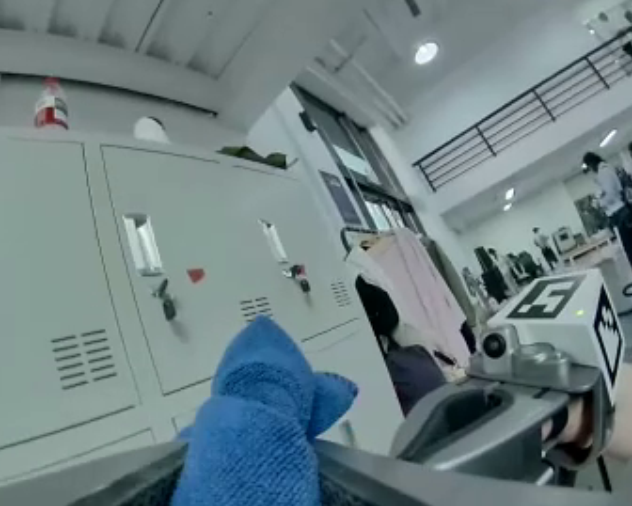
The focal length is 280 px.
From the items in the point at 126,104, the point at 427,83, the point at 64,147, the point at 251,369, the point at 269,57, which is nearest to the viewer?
the point at 251,369

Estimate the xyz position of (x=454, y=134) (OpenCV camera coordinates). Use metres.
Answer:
(2.796, -2.377, 5.628)

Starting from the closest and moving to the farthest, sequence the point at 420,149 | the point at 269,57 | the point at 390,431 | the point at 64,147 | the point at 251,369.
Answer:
the point at 251,369 → the point at 64,147 → the point at 390,431 → the point at 269,57 → the point at 420,149

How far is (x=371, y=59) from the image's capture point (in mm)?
4426

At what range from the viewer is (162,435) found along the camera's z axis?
0.259 metres

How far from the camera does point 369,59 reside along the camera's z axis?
4.405m

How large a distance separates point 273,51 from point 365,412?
156.4cm

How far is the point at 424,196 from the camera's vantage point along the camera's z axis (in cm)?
579.3

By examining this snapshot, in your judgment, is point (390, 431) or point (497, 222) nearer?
point (390, 431)

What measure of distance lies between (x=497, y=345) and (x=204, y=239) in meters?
0.431

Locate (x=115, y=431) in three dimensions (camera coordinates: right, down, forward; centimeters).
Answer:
(-21.5, 19.6, 22.1)

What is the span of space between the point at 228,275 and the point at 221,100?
4.573ft

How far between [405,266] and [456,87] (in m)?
5.659

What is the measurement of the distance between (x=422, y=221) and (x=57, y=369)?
5.632m

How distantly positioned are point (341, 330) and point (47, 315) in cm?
57.2

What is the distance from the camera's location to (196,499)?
0.181ft

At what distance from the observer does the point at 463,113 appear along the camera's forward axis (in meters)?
5.446

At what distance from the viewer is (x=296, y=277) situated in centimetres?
58.5

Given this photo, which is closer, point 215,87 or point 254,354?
point 254,354

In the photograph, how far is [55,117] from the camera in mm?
357

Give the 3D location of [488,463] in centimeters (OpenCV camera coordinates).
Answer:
(9.0, 9.5, 11.1)

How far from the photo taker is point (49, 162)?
0.302 metres

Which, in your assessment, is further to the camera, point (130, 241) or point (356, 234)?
point (356, 234)
